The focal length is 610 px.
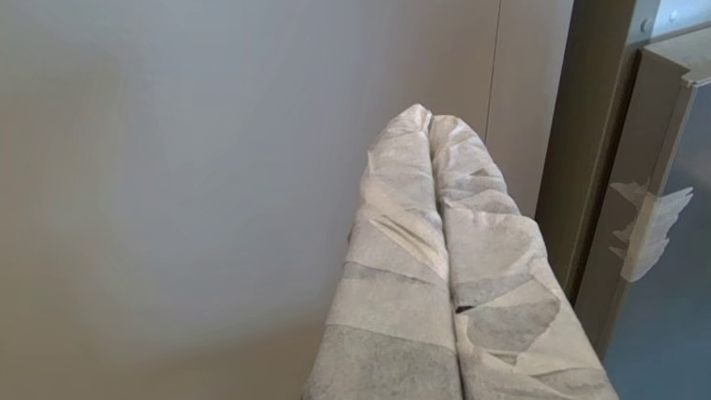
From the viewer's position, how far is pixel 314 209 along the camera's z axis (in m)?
0.42

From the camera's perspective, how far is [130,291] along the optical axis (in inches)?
15.27

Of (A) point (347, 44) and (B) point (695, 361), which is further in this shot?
(B) point (695, 361)

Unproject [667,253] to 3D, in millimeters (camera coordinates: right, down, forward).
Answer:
(270, 45, 517)

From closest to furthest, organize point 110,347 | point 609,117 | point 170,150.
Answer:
point 170,150 < point 110,347 < point 609,117

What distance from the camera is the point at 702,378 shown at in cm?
75.6

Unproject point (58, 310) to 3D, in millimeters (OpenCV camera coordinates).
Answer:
(-176, 65, 370)

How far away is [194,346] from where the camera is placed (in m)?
0.44

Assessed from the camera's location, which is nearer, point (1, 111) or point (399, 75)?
point (1, 111)

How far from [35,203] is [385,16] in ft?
0.72

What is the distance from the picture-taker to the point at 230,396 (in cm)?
49.8

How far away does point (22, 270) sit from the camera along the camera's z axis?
0.34 meters

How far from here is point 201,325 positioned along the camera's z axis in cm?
43.5

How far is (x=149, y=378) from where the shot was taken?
0.44 meters

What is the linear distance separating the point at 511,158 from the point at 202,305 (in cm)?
26.5

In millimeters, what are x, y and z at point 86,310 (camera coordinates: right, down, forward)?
(-164, 67, 380)

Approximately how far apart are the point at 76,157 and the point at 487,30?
10.51 inches

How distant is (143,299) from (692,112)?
0.39 meters

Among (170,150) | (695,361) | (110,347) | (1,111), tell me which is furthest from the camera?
(695,361)

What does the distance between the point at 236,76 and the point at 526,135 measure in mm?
254

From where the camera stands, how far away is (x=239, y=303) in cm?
44.0

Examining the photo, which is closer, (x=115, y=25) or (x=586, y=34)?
(x=115, y=25)

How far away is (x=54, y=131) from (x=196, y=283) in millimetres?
143
